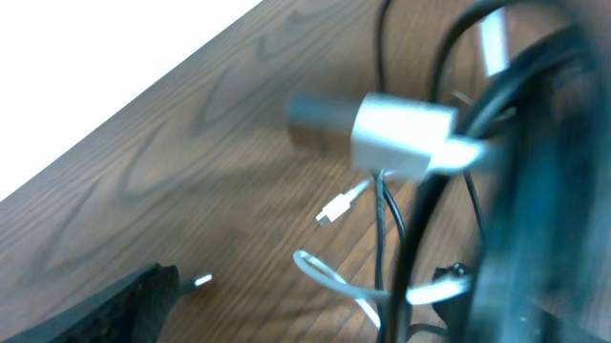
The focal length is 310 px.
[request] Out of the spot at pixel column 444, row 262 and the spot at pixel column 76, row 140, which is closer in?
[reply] Between the spot at pixel column 444, row 262 and the spot at pixel column 76, row 140, the one closer to the camera is the spot at pixel column 444, row 262.
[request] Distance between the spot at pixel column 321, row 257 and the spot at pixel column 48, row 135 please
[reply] From the spot at pixel column 321, row 257 to the spot at pixel column 48, row 135 it is 30.6 centimetres.
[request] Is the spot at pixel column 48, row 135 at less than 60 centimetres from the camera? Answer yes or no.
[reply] yes
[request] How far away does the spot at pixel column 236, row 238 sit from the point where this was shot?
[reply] The photo places the spot at pixel column 236, row 238 at a depth of 27.2 centimetres.
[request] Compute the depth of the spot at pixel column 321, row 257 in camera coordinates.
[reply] As far as I can tell, the spot at pixel column 321, row 257 is 25.9 centimetres from the camera.
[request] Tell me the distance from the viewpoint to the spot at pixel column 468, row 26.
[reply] The z-distance from the camera to the spot at pixel column 468, row 26 is 42.8 centimetres.
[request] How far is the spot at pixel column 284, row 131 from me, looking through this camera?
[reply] In camera coordinates, the spot at pixel column 284, row 131 has a depth of 33.8 centimetres.
